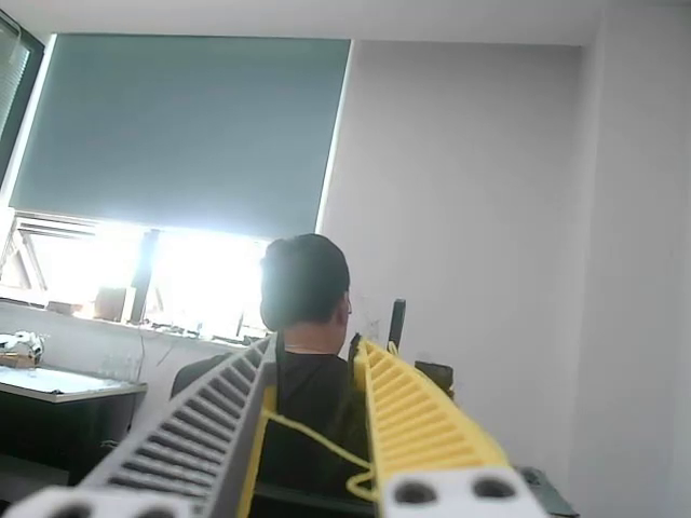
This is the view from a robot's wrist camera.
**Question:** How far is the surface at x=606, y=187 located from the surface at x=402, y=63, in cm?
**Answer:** Roughly 95.9 cm.

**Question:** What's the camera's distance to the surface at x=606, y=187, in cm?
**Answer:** Looks like 159.5 cm.

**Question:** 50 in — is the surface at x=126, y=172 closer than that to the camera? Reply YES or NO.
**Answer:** NO.

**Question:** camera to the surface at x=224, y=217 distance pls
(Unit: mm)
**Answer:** Around 2135 mm.

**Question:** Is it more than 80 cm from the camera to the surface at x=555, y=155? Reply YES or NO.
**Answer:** YES.

